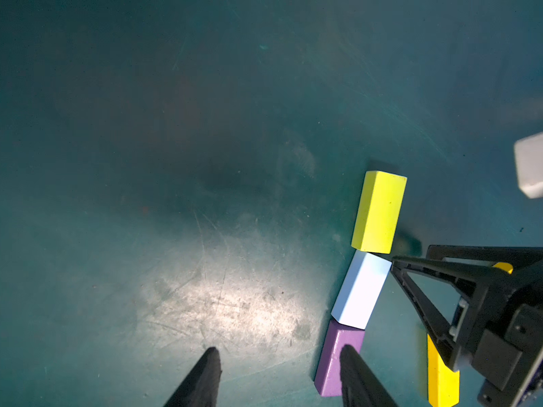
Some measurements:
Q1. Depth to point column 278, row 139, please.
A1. The camera is 6 inches from point column 278, row 139.

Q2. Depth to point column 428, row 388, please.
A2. The camera is 9 inches from point column 428, row 388.

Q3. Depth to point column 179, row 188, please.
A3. The camera is 6 inches from point column 179, row 188.

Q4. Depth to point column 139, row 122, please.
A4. The camera is 6 inches from point column 139, row 122.

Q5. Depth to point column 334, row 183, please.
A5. The camera is 7 inches from point column 334, row 183.

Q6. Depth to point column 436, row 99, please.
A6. The camera is 7 inches from point column 436, row 99.

